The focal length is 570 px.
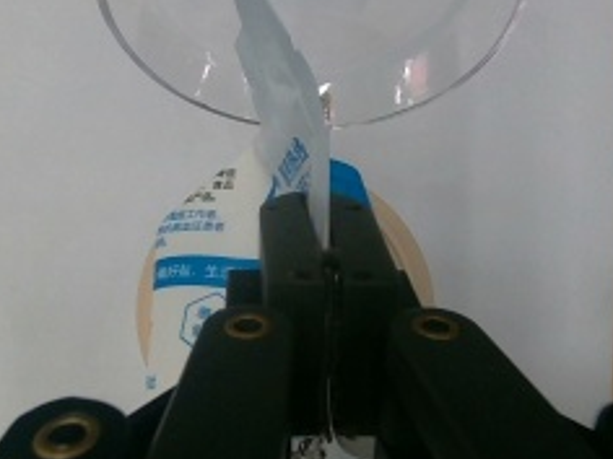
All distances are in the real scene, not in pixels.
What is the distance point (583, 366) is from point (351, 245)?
0.193m

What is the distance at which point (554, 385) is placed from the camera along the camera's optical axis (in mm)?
243

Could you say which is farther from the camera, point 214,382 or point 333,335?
point 333,335

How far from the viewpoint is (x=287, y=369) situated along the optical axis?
6.9 centimetres

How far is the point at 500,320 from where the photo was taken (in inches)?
9.71

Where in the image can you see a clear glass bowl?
(151, 60)

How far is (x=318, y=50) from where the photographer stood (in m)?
0.267

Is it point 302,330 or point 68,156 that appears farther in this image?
point 68,156

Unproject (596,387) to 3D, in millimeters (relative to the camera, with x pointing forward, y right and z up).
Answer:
(244, 123, -68)

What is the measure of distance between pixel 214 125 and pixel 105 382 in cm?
12.2

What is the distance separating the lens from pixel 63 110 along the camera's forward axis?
9.88 inches

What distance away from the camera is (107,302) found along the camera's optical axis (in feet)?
0.771

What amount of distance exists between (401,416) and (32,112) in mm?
234

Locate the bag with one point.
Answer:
(287, 125)

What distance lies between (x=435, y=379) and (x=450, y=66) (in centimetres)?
22.5

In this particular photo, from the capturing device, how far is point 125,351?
0.758 ft

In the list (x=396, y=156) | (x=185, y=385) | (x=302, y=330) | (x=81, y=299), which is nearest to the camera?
(x=185, y=385)

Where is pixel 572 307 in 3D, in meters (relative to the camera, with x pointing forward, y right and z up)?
(0.251, 0.116, -0.034)

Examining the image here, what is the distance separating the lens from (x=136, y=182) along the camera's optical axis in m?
0.246
